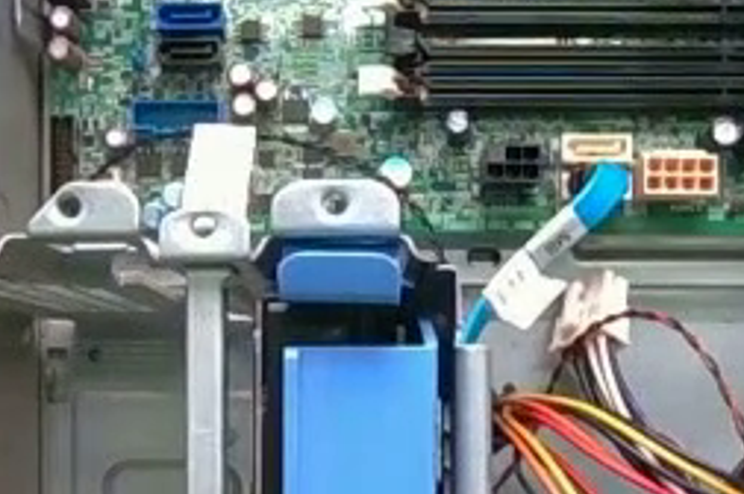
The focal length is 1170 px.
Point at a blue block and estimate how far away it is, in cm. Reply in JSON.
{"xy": [360, 442], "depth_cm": 16.0}
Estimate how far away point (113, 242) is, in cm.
16.3
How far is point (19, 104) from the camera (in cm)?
28.5
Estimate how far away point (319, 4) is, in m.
0.30
